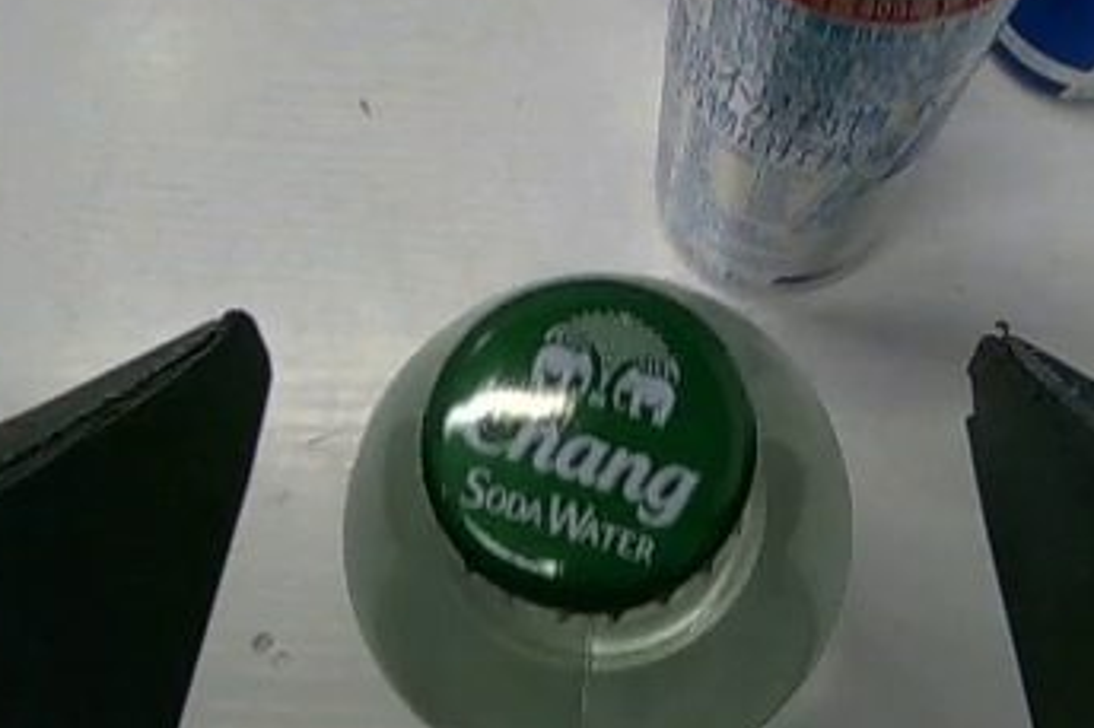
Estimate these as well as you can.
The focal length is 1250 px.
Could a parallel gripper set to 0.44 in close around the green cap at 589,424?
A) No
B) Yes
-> A
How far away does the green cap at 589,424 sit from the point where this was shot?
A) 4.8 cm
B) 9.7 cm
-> B
